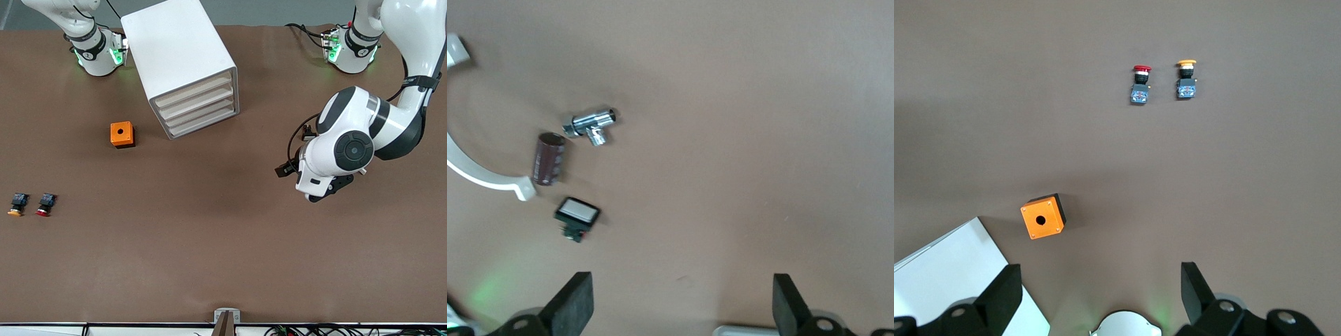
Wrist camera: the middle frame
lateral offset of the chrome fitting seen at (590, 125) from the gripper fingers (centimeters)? left by 11.5 cm
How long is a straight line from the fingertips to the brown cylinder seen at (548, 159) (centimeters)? 27.3 cm
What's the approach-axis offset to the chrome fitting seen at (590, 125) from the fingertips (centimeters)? 18.8 cm
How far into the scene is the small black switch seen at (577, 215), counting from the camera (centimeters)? 39.3 cm
